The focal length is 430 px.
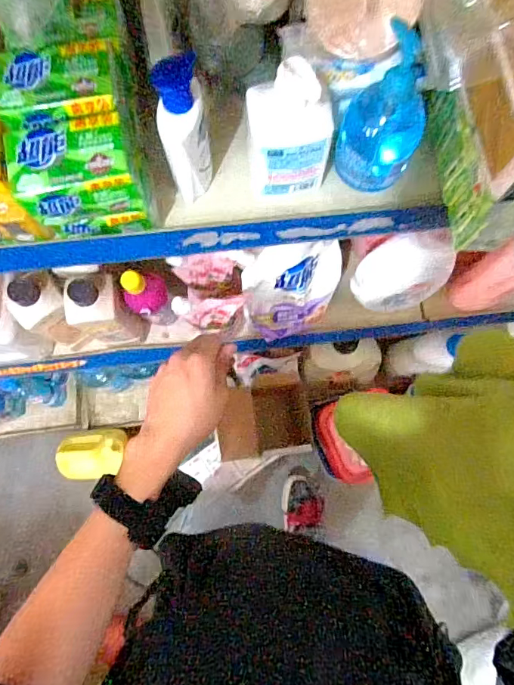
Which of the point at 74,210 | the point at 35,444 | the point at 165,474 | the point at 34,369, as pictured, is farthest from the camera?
the point at 35,444

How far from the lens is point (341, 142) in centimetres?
48.3

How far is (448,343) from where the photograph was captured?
1066 mm

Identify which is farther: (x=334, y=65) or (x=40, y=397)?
(x=40, y=397)

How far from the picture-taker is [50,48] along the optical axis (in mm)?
403

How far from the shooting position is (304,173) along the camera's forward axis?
0.473m

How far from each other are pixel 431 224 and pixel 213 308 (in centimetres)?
35.6

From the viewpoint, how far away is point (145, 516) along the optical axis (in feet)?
1.316

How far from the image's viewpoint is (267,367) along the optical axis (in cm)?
110.2

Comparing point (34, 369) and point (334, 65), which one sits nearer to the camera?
point (334, 65)

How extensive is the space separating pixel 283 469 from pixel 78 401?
2.162 feet

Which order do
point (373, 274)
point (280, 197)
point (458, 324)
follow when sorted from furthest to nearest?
point (458, 324), point (373, 274), point (280, 197)

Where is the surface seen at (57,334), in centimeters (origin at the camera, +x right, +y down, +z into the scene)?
(-35.9, -1.4, 76.7)

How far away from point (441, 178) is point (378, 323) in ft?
1.300

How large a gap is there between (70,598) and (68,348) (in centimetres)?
58.5

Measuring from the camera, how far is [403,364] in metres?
1.147

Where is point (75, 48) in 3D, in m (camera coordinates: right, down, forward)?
(-0.171, -0.278, 0.402)

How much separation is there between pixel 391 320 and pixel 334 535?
77.4 cm

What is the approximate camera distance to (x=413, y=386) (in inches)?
44.88

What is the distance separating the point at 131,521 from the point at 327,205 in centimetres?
40.6

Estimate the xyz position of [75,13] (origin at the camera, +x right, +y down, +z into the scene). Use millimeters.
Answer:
(-170, -307, 399)

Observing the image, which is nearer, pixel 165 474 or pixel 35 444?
pixel 165 474

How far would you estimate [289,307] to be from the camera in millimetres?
757
